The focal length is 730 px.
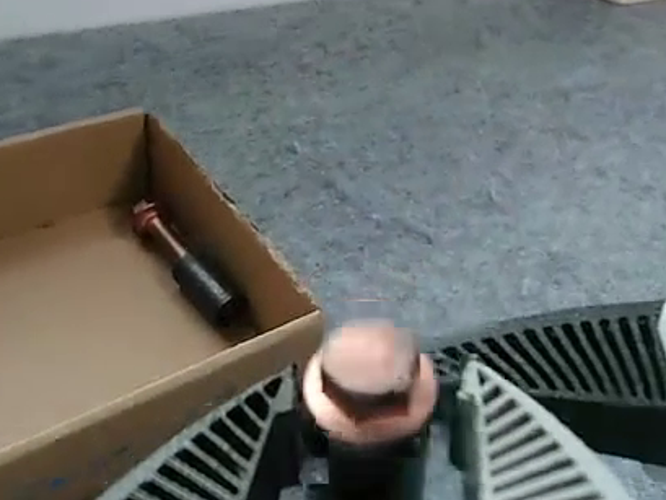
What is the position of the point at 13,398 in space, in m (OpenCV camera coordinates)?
(-0.123, 0.057, 0.285)

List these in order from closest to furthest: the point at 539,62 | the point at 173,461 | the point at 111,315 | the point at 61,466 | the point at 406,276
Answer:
the point at 173,461 < the point at 61,466 < the point at 111,315 < the point at 406,276 < the point at 539,62

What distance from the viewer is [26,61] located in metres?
0.450

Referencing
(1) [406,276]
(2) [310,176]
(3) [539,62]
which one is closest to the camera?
(1) [406,276]

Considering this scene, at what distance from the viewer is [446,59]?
1.665ft

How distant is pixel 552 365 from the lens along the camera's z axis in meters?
0.132

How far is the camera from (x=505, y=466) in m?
0.094

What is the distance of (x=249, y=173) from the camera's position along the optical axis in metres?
0.399

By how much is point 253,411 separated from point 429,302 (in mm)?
232

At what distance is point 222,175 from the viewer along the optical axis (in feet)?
1.298

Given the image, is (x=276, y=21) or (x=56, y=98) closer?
(x=56, y=98)

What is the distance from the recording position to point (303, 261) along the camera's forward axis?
0.355 metres

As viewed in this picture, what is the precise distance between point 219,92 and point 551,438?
1.263 feet

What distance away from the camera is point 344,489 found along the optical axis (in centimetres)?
12.4

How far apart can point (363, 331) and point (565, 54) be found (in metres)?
0.465

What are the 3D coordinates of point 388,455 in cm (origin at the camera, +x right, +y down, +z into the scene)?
(0.9, 3.3, 11.7)

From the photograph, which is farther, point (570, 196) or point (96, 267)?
point (570, 196)

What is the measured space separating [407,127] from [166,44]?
6.61 inches

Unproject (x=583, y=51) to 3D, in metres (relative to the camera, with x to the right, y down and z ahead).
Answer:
(0.181, -0.143, 0.537)

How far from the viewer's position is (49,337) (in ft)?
1.006

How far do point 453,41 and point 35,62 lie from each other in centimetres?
27.8

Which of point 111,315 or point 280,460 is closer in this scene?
point 280,460

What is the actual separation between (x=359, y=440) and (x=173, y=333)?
0.703 feet
